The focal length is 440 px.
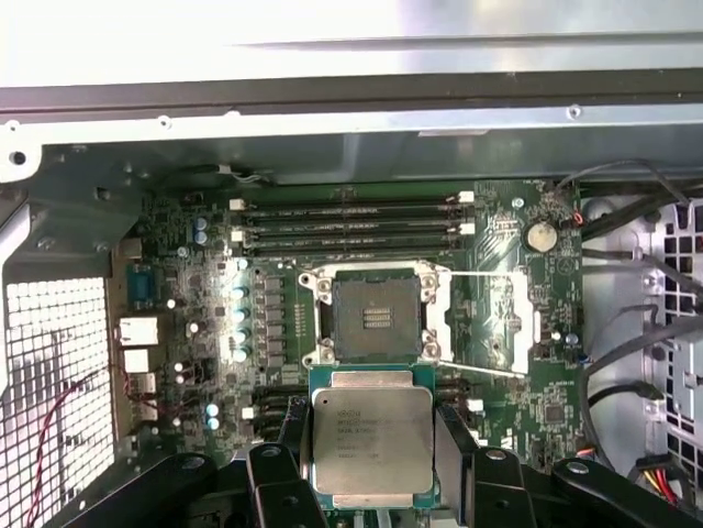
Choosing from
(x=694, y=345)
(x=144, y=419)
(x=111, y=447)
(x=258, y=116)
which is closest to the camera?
(x=258, y=116)

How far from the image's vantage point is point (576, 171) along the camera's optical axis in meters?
0.284

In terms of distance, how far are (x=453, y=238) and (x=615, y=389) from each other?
158 mm

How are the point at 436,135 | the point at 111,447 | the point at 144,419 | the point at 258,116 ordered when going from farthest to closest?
the point at 144,419 > the point at 111,447 > the point at 436,135 > the point at 258,116

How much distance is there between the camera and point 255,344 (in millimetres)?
297

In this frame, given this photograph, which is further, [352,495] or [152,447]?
[152,447]

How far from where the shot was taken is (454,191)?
11.57 inches

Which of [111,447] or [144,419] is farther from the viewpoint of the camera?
[144,419]

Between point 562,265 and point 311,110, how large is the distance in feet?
0.749

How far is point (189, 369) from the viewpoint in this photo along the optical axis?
295 millimetres

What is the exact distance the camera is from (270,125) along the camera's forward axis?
0.145 m

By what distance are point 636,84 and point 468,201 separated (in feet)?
0.451

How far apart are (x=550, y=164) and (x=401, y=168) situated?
0.297ft

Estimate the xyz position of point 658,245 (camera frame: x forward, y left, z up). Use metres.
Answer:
(0.310, -0.223, 0.019)

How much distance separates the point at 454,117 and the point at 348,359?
0.191 meters

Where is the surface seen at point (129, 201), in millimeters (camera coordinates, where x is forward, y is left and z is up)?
(236, 120, 38)

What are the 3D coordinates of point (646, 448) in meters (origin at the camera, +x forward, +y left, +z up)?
(0.319, -0.220, -0.130)

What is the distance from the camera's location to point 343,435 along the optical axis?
0.496ft

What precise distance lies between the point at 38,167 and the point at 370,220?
0.622 ft

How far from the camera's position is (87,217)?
20.1 centimetres

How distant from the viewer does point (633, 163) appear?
0.837 ft

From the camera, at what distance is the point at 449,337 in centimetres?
28.7
